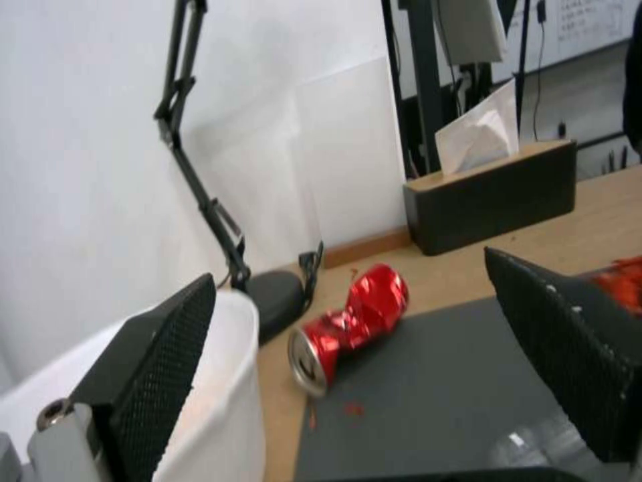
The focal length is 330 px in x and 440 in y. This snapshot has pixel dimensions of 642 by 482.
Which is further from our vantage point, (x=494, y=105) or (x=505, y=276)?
(x=494, y=105)

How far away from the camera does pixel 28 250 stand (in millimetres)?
681

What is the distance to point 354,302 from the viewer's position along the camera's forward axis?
35.2cm

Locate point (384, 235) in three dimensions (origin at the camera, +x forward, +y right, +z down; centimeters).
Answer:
(57.1, 11.3, -1.3)

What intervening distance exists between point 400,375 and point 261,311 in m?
0.213

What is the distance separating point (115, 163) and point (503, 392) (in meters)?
0.689

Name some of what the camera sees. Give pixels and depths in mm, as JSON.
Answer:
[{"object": "crushed red can", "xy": [351, 324], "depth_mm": 318}]

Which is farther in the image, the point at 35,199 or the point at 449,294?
the point at 35,199

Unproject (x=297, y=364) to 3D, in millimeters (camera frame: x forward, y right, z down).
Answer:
(327, -22, 89)

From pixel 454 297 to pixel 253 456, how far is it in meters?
0.269

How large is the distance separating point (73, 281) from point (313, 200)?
0.528 metres

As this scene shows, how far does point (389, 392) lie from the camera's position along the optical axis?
29.5 cm

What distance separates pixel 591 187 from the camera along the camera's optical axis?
1.747 feet

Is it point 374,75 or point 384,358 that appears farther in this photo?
point 374,75

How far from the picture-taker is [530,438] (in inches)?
8.41

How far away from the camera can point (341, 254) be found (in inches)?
22.86

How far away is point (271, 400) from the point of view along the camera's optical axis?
0.337 meters

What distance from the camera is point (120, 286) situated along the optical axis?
26.97 inches
